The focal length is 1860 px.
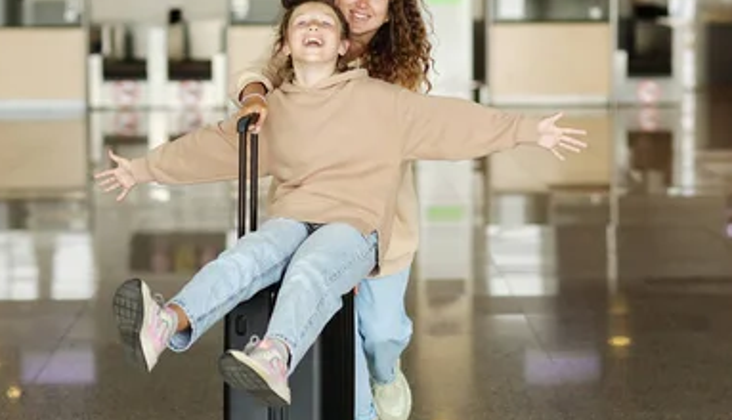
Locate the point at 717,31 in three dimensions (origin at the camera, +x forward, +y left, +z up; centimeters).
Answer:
(2595, -489, 249)

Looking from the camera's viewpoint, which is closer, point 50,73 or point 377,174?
point 377,174

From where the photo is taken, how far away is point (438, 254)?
9252 mm

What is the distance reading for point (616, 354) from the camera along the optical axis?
666 centimetres

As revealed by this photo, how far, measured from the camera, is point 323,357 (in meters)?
4.25

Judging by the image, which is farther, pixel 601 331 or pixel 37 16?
pixel 37 16

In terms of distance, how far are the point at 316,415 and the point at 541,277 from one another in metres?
4.32

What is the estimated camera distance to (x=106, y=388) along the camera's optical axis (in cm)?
605

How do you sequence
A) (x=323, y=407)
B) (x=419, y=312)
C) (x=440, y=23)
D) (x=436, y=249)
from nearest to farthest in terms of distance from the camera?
(x=323, y=407)
(x=419, y=312)
(x=436, y=249)
(x=440, y=23)

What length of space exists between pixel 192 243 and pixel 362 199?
5.35m

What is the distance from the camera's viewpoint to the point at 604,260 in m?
9.03

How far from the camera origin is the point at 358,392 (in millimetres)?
4932

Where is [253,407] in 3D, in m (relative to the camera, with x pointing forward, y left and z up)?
(4.23, 0.26, -0.45)

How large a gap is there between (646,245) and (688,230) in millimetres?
685

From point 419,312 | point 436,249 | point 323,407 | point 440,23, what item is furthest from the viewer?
point 440,23

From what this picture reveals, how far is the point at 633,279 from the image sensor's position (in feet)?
27.7

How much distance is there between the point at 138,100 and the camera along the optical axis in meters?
22.7

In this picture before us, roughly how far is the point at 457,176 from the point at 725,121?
6013mm

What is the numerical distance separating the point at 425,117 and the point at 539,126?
28 centimetres

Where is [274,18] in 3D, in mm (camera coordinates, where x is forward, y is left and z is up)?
(23011, 1138, 2383)

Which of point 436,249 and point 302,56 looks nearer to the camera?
point 302,56

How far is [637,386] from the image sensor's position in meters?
6.09

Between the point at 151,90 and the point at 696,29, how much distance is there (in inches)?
314
